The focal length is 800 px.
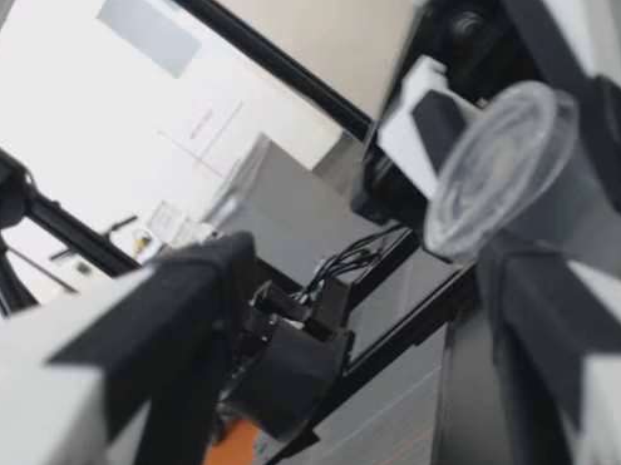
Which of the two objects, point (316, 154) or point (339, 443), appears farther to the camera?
point (316, 154)

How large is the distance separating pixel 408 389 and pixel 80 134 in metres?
4.12

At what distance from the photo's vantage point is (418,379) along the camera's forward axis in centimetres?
67.5

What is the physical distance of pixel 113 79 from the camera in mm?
4384

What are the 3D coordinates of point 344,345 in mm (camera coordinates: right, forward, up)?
(33, 777, -110)

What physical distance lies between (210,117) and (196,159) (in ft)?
0.84

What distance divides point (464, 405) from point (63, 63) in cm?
421.4

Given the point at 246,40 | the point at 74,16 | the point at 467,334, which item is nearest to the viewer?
the point at 467,334

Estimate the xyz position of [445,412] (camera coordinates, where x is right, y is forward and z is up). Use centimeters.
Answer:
(10.0, 58.7, -13.4)

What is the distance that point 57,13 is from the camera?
14.153ft

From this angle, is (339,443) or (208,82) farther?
(208,82)

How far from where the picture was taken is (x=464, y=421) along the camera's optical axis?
21.82 inches

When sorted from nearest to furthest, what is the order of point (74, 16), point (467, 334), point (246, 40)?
point (467, 334) → point (246, 40) → point (74, 16)

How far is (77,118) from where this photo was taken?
14.683ft

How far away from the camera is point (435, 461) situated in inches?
21.49

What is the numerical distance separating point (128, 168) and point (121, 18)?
81.5 cm

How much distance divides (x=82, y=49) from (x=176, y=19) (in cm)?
54.7

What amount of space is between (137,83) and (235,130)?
58.6 cm

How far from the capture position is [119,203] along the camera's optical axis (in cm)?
458.9

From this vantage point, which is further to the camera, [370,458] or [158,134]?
[158,134]

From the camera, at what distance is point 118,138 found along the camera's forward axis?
14.700 ft

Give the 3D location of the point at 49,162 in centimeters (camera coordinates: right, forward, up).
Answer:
(-148.1, 458.3, 39.9)

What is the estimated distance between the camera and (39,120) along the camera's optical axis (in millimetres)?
4511
